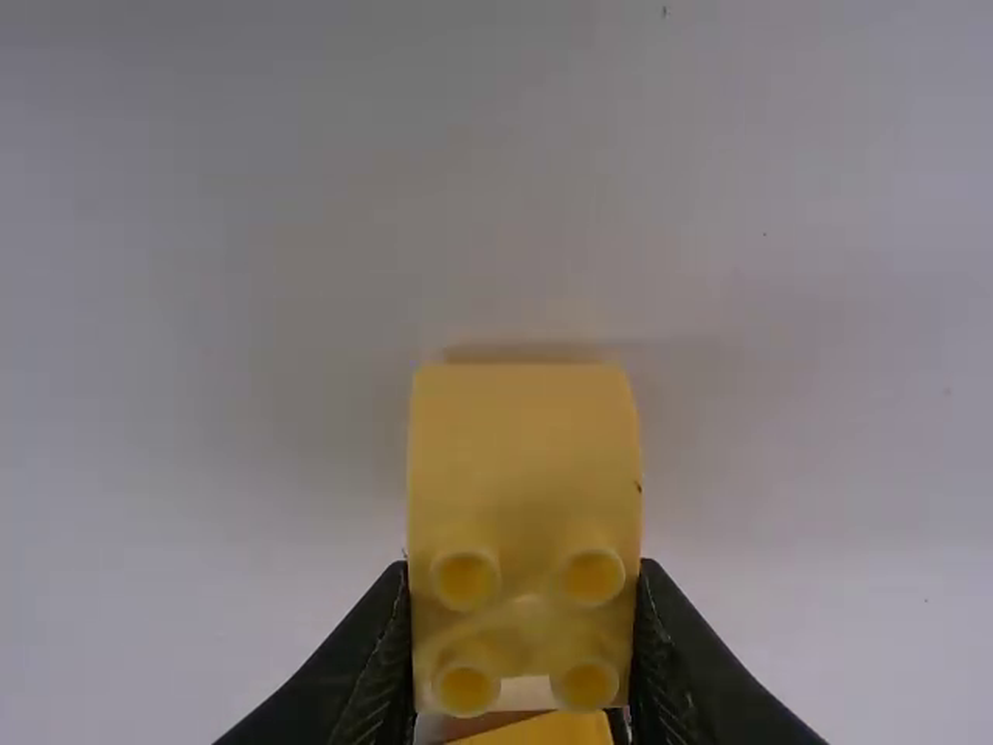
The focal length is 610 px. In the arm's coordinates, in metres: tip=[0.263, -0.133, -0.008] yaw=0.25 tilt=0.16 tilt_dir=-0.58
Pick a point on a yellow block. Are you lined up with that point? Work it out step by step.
Yellow block: pixel (525, 457)
Going straight down, the gripper lands at: (512, 598)
Gap right in the image ≈ 0.002 m
Gap up in the image ≈ 0.027 m
Image right, in the arm's axes = (cos(yaw), sin(yaw)) = (cos(0.25), sin(0.25)) = (0.969, 0.247)
Image up, in the arm's axes = (-sin(yaw), cos(yaw)) = (-0.247, 0.969)
Move = gap right × image right + gap up × image up = 0.002 × (0.969, 0.247) + 0.027 × (-0.247, 0.969) = (-0.005, 0.027) m
Target = tip + move = (0.263, -0.133) + (-0.005, 0.027) = (0.258, -0.106) m
Length of the move = √((-0.005)² + 0.027²) = 0.027 m
Lined up (within 0.02 m)? 0.027 ≥ 0.02, so no
